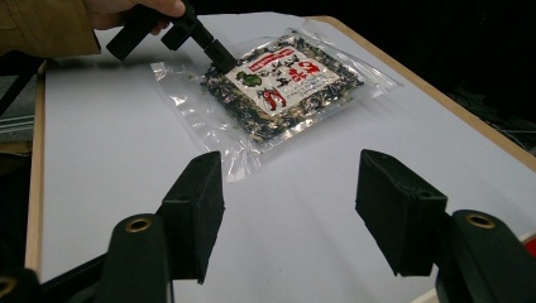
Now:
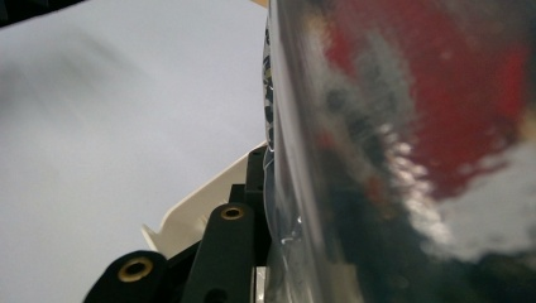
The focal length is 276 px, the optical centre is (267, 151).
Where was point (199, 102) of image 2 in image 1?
[334, 162]
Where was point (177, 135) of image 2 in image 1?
[309, 197]
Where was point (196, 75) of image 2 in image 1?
[330, 127]
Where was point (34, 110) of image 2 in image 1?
[146, 110]
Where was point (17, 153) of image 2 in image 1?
[117, 155]
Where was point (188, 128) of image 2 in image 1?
[323, 191]
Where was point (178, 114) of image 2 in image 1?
[310, 169]
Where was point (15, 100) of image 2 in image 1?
[130, 93]
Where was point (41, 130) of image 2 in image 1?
[149, 136]
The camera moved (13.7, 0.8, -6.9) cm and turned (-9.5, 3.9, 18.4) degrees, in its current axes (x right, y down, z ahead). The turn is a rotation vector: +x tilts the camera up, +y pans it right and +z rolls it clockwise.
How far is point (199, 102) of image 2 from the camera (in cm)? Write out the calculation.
Same point in image 1: (334, 162)
Lens distortion: small
Corrected for the turn = (334, 162) rotated by (9.5, -3.9, -18.4) degrees = (308, 98)
Parallax in x = 308 - 199 = 109 px
Pixels from centre = 308 - 267 = 41 px
Depth = (focal length * move right - pixels from centre * move ahead) / parallax = (276 * 13.7 - 41 * (-6.9)) / 109 = (3781.2 - (-282.9)) / 109 = 4064.1 / 109 = 37.3 cm
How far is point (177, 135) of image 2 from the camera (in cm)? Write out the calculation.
Same point in image 1: (309, 197)
Lens distortion: small
Corrected for the turn = (309, 197) rotated by (9.5, -3.9, -18.4) degrees = (295, 139)
Parallax in x = 295 - 177 = 118 px
Pixels from centre = 295 - 267 = 28 px
Depth = (focal length * move right - pixels from centre * move ahead) / parallax = (276 * 13.7 - 28 * (-6.9)) / 118 = (3781.2 - (-193.2)) / 118 = 3974.4 / 118 = 33.7 cm
